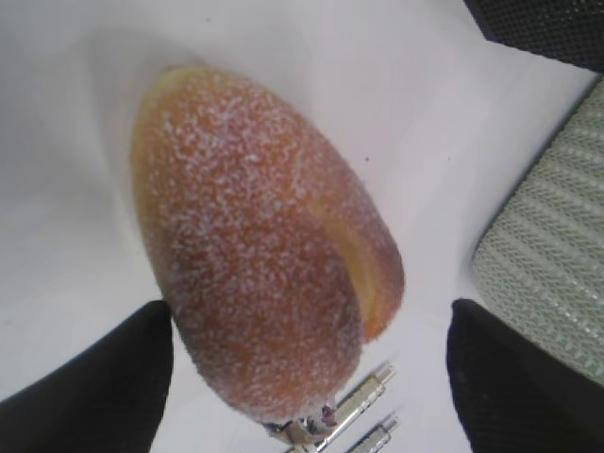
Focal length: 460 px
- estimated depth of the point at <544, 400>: 7.7 cm
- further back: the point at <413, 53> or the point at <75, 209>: the point at <413, 53>
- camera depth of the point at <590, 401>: 7.5 cm
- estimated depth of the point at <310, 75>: 14.5 cm
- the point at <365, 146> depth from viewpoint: 17.3 cm
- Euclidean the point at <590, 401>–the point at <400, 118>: 12.1 cm
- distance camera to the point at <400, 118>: 17.6 cm
